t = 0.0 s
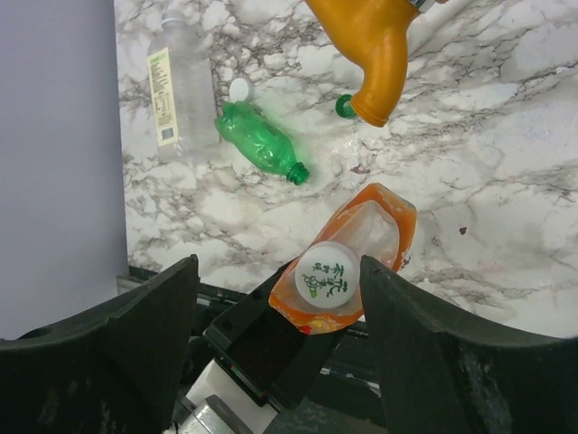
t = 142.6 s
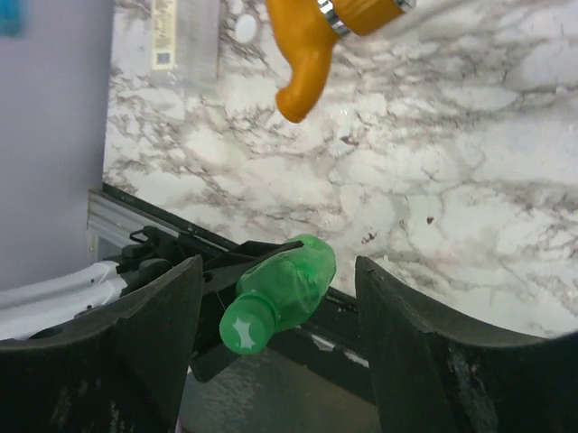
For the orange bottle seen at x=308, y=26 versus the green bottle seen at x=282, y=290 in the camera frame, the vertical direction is up.
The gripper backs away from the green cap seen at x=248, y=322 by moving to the right.
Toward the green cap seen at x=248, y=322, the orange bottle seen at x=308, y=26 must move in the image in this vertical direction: down.
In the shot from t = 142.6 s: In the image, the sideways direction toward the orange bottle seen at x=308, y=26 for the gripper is right.
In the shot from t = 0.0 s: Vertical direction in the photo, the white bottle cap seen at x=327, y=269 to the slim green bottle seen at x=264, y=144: up.
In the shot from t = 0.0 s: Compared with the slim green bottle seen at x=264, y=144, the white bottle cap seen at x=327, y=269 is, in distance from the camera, closer.
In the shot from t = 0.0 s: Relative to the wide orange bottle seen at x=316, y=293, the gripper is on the left.
